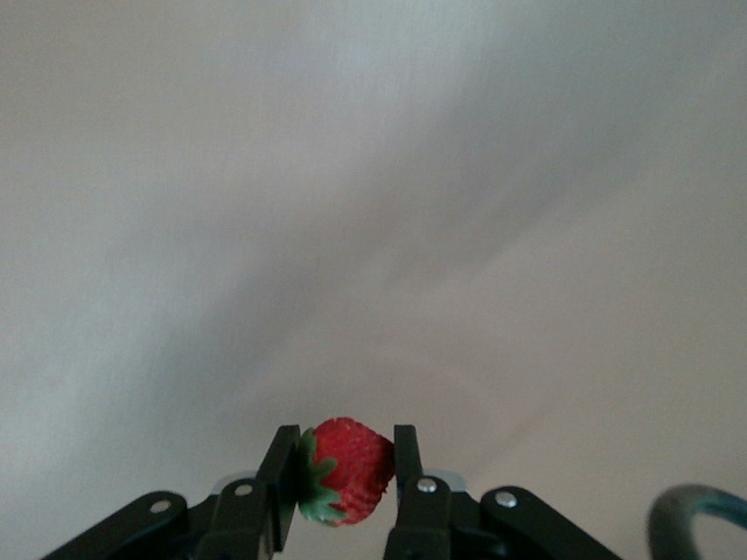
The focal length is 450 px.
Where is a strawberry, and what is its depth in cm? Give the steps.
Location: (346, 461)
Endpoints: (346, 418), (346, 524)
Span in the image = 524 − 418 = 106 px
Physical span ≈ 3.1 cm
Depth = focal length × physical span ÷ span in the image = 450 × 3.1 ÷ 106 = 13.2 cm
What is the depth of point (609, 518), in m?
0.32
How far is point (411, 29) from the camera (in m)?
0.22
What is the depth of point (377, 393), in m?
0.28
